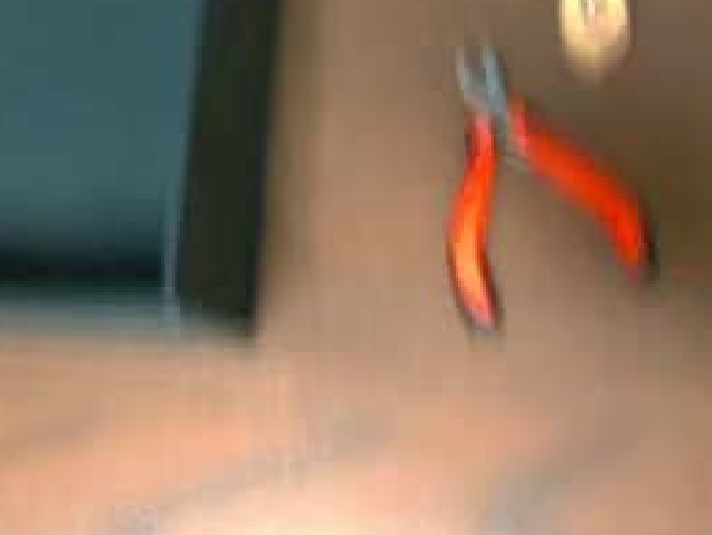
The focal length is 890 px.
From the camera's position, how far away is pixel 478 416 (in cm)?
32.3

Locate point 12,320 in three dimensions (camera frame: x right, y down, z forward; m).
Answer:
(-0.142, 0.022, 0.359)

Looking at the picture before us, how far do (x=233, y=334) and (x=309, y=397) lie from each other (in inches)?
1.47

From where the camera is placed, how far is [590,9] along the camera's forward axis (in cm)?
33.5

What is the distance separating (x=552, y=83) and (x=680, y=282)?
9.0 cm

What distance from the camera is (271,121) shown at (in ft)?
1.181

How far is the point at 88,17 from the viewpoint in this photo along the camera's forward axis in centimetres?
38.3

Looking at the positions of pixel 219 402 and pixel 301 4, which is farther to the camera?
pixel 301 4

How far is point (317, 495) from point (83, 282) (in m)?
0.128

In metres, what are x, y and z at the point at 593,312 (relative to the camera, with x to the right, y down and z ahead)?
(0.086, 0.016, 0.324)

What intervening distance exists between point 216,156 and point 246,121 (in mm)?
35

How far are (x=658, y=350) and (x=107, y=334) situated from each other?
8.25 inches

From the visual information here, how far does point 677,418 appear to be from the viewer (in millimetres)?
312

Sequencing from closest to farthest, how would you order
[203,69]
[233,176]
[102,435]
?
[203,69] → [233,176] → [102,435]

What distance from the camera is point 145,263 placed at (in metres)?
0.354

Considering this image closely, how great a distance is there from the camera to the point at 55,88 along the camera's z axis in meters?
0.379

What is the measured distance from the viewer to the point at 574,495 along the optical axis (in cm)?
31.2

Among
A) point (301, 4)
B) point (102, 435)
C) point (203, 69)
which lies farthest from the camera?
point (301, 4)

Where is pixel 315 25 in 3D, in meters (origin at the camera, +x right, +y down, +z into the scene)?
(-0.017, -0.100, 0.367)

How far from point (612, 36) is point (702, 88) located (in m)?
0.039

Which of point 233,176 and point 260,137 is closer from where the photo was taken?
point 233,176

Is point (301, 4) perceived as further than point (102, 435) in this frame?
Yes

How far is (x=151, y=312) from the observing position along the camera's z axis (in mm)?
266
